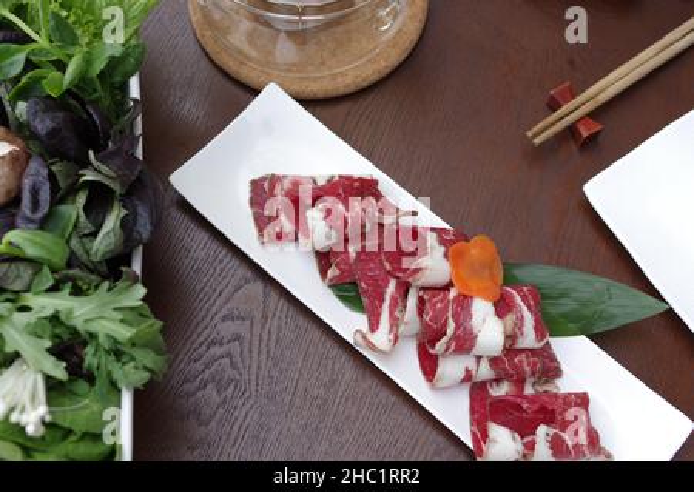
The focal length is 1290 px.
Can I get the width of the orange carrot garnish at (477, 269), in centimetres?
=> 3 cm
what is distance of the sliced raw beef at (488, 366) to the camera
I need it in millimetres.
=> 830 mm
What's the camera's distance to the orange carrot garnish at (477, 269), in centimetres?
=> 84 cm
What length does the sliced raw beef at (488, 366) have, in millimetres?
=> 90 mm
